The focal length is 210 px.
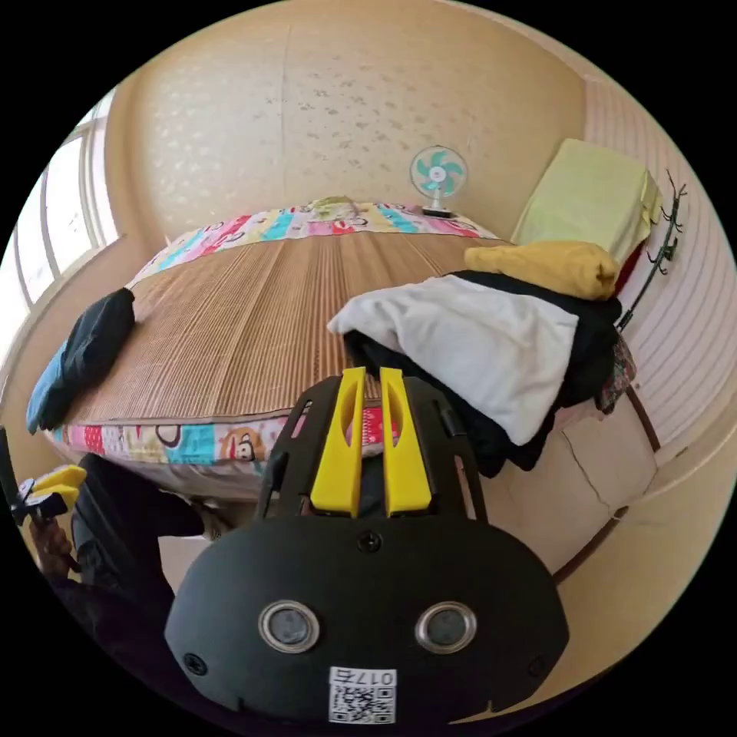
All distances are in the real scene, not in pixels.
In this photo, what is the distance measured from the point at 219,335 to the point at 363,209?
4.320ft

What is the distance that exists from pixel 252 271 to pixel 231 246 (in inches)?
17.02

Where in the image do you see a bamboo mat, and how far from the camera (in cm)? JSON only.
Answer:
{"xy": [261, 329], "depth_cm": 44.3}

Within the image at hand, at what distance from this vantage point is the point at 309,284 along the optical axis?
562 mm

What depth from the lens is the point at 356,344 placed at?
355 millimetres

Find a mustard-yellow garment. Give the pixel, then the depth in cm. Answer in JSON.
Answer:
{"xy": [549, 269], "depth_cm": 29.4}

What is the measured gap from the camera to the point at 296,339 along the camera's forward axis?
422 mm

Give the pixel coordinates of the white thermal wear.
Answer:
[476,345]

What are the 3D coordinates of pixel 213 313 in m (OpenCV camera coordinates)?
(-0.444, -0.177, 0.494)

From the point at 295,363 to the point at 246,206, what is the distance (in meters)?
1.778

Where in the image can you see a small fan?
(438, 174)

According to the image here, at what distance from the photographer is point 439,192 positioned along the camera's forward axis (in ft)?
3.695

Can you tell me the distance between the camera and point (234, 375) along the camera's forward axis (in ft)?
1.186

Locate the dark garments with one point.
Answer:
(506, 450)

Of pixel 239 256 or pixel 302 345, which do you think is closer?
pixel 302 345

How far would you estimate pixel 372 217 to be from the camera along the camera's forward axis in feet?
3.523

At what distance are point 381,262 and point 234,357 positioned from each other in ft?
1.729

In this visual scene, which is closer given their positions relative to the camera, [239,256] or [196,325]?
[196,325]

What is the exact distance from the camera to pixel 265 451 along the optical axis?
11.78 inches

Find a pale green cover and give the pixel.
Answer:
[592,196]

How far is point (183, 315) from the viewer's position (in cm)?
48.7

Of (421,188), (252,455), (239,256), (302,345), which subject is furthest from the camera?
(421,188)

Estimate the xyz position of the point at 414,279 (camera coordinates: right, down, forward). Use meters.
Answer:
(0.126, -0.281, 0.578)
